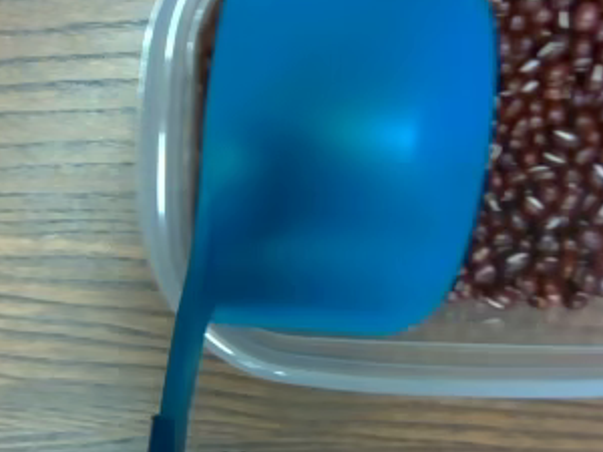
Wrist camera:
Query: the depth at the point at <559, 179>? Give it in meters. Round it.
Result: approx. 0.20 meters
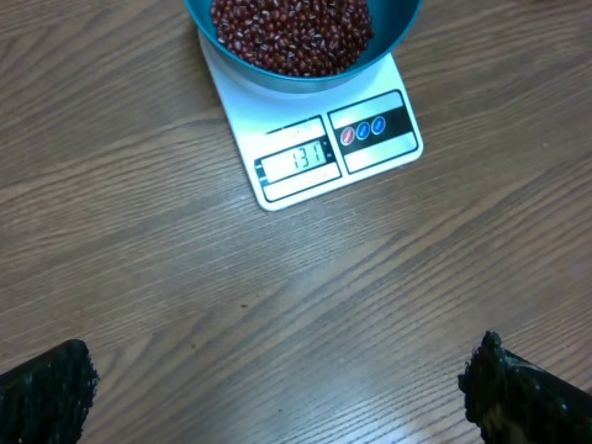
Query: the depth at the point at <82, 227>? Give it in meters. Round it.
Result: approx. 0.33 meters
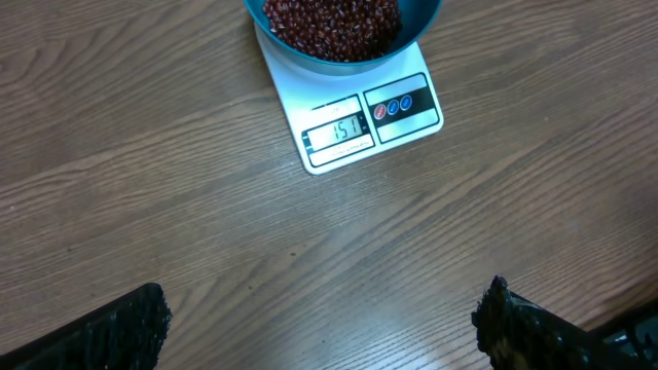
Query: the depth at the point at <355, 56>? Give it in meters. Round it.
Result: approx. 0.30 meters
